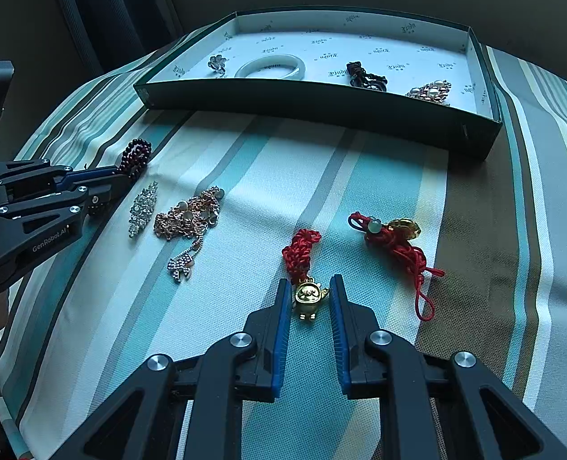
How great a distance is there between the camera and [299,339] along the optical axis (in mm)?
116

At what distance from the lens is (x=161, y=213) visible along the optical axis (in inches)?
6.72

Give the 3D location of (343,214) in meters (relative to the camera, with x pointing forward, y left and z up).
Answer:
(0.144, -0.032, 0.008)

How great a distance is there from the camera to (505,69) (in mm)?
223

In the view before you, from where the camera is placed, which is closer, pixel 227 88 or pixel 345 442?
pixel 345 442

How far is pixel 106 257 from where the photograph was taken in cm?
16.2

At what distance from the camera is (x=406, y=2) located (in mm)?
420

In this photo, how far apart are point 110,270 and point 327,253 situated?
141mm

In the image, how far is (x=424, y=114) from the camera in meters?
0.138

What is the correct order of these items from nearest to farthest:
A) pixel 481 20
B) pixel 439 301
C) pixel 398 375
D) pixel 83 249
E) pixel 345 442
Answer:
pixel 398 375 → pixel 345 442 → pixel 439 301 → pixel 83 249 → pixel 481 20

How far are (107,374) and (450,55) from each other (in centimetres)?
41.3

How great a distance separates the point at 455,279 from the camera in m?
0.112

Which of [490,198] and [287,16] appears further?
[287,16]

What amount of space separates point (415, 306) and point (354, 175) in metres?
0.083

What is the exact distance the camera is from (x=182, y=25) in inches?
28.07

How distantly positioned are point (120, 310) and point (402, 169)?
191 mm

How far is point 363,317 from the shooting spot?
0.091 meters

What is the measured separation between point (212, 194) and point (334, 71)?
0.164 meters

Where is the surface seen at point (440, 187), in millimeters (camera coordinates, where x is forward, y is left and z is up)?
(140, -91, 25)

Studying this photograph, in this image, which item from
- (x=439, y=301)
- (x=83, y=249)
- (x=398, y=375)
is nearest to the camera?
(x=398, y=375)

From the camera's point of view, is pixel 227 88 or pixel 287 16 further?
pixel 287 16

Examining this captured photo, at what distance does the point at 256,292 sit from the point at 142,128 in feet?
0.689

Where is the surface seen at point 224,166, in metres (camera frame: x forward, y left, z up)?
(0.180, 0.040, 0.043)
